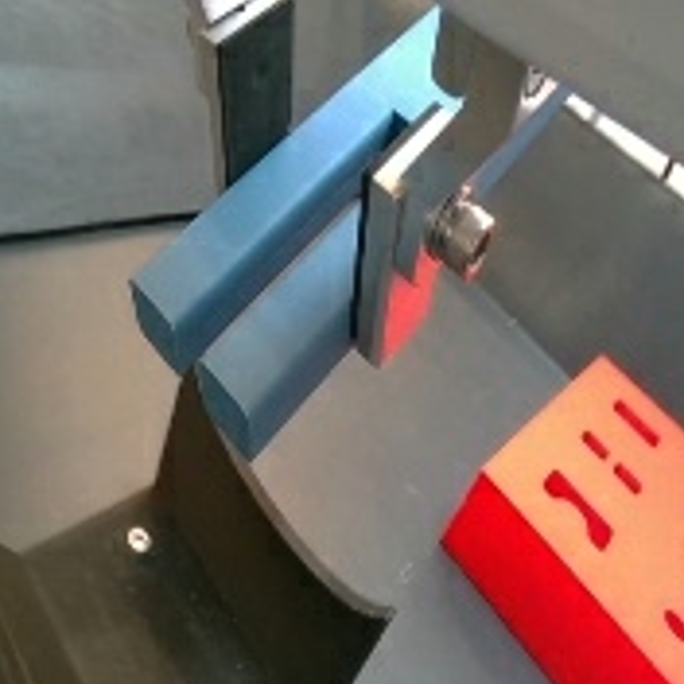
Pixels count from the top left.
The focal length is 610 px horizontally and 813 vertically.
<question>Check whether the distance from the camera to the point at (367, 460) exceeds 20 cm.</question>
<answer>Yes.</answer>
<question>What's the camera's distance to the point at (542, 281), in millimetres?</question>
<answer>Maybe 604 mm.</answer>
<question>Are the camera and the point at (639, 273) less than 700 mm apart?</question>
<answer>Yes.</answer>
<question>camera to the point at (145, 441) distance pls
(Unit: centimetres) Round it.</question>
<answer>Depth: 32 cm.</answer>
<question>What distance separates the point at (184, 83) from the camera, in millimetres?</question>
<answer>I'd say 475 mm.</answer>
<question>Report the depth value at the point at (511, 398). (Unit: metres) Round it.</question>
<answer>Looks like 0.52 m.</answer>
